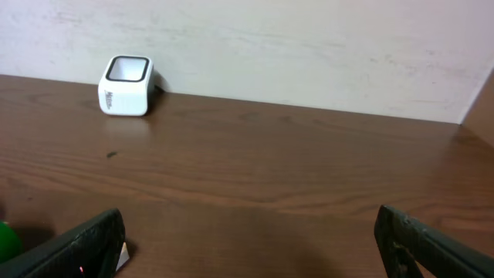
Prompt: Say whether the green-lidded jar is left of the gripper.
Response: yes

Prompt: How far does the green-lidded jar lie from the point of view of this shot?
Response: 21.3 centimetres

